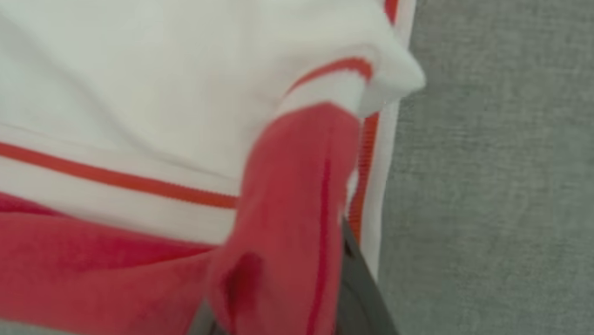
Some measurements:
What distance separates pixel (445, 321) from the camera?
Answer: It's roughly 13.2 cm from the lens.
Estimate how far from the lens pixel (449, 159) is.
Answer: That's 12.2 cm.
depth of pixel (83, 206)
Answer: Looks like 12.5 cm.
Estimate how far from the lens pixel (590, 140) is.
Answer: Its depth is about 12.1 cm.
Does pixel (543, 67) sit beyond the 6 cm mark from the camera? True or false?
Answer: true
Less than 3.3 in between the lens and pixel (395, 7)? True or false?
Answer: false
